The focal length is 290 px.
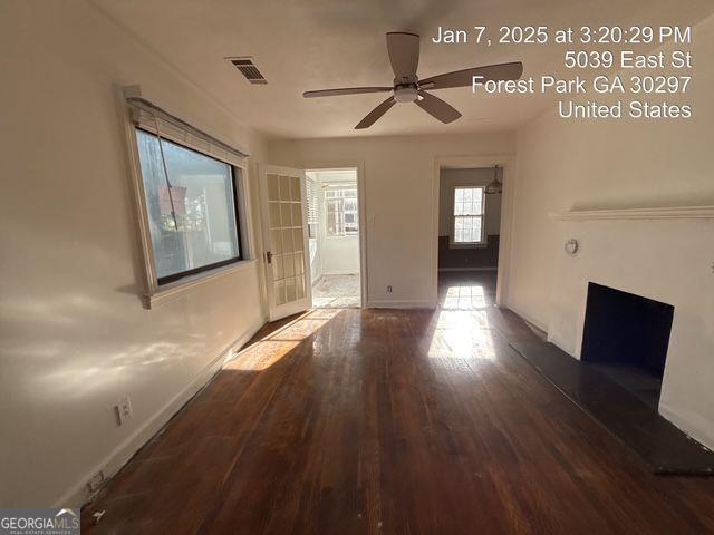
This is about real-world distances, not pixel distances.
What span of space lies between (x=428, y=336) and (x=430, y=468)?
1820 mm

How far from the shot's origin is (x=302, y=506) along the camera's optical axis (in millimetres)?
1354

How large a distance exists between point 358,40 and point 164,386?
258 cm

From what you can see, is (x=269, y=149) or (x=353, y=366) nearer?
(x=353, y=366)

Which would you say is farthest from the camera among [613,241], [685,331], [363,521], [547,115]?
[547,115]

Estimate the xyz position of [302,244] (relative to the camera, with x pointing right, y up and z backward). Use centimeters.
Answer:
(-77, 33, -417)

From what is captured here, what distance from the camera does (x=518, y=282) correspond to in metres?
3.91

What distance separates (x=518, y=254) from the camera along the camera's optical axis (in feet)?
12.8

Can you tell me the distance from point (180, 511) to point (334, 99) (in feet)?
9.92

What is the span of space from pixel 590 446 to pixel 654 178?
1.81 m

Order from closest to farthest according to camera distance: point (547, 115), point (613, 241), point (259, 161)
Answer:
point (613, 241) < point (547, 115) < point (259, 161)

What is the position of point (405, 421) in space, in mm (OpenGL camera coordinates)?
(315, -1002, -1896)

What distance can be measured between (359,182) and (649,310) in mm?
3265

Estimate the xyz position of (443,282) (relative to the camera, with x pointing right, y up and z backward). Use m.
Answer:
(1.80, -0.31, -6.07)

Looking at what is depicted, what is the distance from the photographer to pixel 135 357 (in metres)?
1.72

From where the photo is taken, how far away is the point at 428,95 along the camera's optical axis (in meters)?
2.02

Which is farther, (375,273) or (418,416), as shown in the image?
(375,273)

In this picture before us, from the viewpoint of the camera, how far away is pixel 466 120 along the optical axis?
3.38 meters

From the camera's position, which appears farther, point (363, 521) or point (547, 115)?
point (547, 115)

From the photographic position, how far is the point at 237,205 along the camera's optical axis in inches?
129

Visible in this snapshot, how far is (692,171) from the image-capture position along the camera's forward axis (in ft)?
5.77

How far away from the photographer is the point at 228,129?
2926mm

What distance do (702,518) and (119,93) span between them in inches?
137
